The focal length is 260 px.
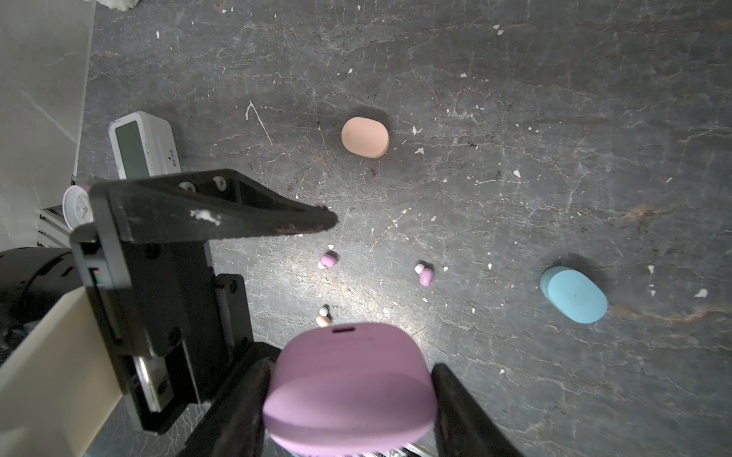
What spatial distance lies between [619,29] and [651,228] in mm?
192

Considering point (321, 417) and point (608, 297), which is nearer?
point (321, 417)

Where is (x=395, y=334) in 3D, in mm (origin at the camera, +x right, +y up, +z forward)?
(16, -35, 92)

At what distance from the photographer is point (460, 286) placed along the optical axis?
32.4 centimetres

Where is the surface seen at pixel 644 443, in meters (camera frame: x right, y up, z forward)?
(0.331, -0.224, 0.289)

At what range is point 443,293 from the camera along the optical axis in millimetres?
331

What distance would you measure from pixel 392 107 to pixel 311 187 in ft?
0.477

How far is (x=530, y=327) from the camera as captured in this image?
12.11 inches

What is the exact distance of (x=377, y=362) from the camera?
81 millimetres

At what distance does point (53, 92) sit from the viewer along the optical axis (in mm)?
493

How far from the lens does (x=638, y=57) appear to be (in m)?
0.255

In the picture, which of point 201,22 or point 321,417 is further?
point 201,22

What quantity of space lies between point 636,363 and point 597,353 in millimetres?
35

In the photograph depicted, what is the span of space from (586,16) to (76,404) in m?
0.468

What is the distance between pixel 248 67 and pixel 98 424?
40.1 cm

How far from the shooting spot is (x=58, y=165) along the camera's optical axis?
538mm

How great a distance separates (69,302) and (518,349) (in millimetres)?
398

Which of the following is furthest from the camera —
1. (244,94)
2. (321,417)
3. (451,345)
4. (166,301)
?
(244,94)

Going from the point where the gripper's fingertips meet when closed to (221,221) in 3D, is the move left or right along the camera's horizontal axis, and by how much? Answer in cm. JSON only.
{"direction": "left", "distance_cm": 4.7}

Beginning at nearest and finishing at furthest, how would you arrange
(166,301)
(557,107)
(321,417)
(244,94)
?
(321,417), (166,301), (557,107), (244,94)

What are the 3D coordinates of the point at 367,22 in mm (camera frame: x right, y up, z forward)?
(21, 243, 321)

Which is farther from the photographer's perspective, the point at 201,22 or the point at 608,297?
the point at 201,22

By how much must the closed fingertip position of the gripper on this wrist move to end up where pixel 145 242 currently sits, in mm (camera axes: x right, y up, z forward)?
(-79, 46, 6)

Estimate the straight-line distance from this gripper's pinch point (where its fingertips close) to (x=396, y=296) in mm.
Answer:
264

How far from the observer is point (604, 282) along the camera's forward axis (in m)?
0.282

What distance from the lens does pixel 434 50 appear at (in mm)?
303

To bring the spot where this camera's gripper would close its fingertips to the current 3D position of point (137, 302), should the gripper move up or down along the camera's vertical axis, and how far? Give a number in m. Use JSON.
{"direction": "up", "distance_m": 0.023}
